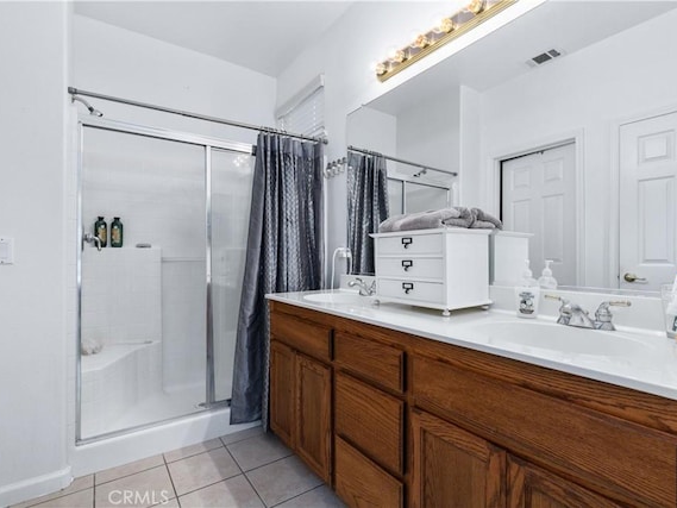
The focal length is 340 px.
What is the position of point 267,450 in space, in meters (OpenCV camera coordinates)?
(-0.40, 1.10, 1.92)

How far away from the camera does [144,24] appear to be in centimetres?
247

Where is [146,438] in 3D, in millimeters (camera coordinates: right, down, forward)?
(-1044, 1007, 1882)

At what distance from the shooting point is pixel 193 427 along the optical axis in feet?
6.62

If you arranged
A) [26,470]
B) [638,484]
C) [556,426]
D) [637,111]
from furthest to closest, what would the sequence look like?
[26,470], [637,111], [556,426], [638,484]

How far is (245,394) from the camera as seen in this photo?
6.88ft

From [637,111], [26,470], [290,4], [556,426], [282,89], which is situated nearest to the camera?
[556,426]

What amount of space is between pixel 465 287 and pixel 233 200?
5.70 ft

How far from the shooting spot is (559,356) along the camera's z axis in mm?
732

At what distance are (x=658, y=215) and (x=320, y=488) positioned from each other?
169 centimetres

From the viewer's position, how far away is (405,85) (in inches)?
70.9

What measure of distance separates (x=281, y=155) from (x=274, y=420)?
1.60 m

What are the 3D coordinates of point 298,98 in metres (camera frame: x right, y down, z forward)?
(-0.33, -1.28, 2.82)

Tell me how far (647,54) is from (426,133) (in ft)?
2.82

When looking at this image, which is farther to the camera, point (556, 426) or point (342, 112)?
point (342, 112)

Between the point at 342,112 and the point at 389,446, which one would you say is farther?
the point at 342,112

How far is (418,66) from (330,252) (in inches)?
49.9

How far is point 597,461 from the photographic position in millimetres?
637

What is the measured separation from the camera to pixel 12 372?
1536mm

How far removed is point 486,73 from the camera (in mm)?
1426

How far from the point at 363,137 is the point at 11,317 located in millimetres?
1969

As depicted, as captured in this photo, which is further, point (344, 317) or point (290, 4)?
point (290, 4)

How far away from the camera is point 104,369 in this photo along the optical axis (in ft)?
6.73
